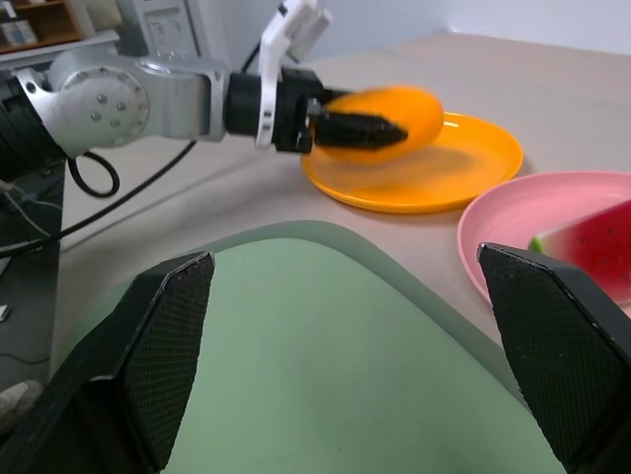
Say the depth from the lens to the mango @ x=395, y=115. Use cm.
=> Approx. 33cm
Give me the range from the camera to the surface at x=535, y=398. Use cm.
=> Approx. 8cm
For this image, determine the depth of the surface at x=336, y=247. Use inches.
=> Approx. 11in
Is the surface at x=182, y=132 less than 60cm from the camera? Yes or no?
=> Yes
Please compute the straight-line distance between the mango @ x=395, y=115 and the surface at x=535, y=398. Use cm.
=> Approx. 29cm
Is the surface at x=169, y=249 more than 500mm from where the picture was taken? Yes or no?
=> No
